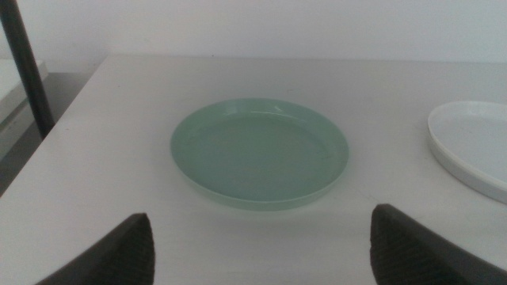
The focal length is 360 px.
- end effector lateral offset to the white bowl at x=474, y=146 (cm; use signs: + is right): +24
- finger-to-green bowl at x=261, y=153 gap (cm): 26
- the white bowl at x=474, y=146 camera range (cm): 40
